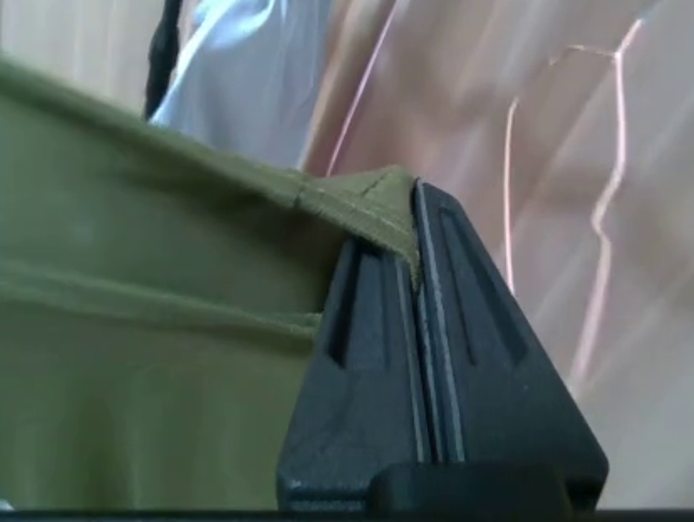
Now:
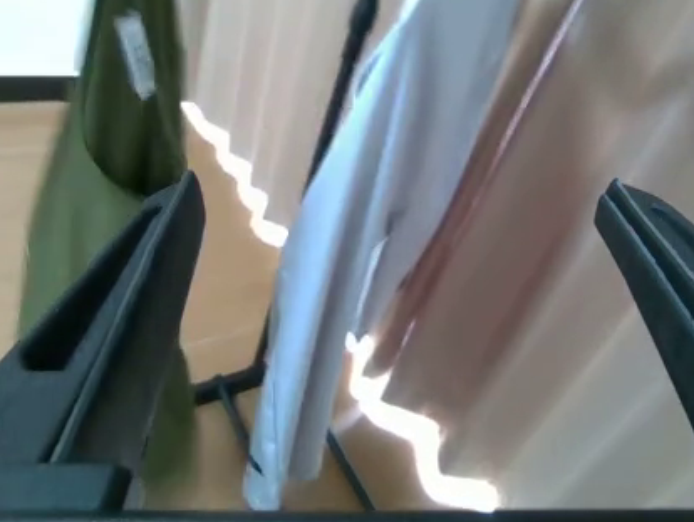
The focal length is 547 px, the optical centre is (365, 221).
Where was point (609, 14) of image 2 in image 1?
[412, 45]
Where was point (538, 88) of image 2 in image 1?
[356, 114]
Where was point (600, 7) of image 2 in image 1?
[403, 38]
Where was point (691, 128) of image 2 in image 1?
[493, 151]
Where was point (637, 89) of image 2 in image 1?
[444, 116]
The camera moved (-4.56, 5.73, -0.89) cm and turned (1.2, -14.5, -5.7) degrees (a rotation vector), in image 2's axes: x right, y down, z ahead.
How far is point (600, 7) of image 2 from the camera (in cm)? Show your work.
In image 1: (403, 38)
Lens distortion: small
Without the rotation = (403, 38) rotated by (-1.2, 14.5, 5.7) degrees = (566, 53)
Disparity in y = 53 - 7 = 46 px
Pixels from centre = 53 - 221 = -168 px
Depth = (focal length × move down - pixels from centre × move ahead) / disparity = (547 × 5.73 - (-168) × (-0.89)) / 46 = (3134.31 - 149.52) / 46 = 2984.79 / 46 = 64.9 cm
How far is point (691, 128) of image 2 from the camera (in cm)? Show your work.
In image 1: (493, 151)
Lens distortion: small
Without the rotation = (493, 151) rotated by (-1.2, 14.5, 5.7) degrees = (658, 178)
Disparity in y = 178 - 128 = 50 px
Pixels from centre = 178 - 221 = -43 px
Depth = (focal length × move down - pixels from centre × move ahead) / disparity = (547 × 5.73 - (-43) × (-0.89)) / 50 = (3134.31 - 38.27) / 50 = 3096.04 / 50 = 61.9 cm
